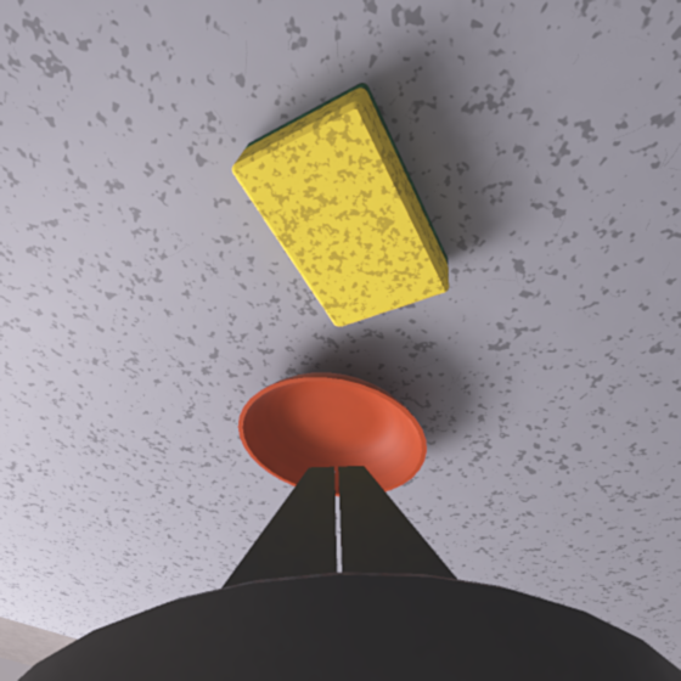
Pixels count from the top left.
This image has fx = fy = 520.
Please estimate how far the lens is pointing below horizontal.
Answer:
48°
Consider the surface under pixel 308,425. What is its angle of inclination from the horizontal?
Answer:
0°
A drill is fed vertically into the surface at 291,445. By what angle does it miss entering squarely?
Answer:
40°
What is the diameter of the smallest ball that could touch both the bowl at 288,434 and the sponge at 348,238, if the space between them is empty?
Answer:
3 cm
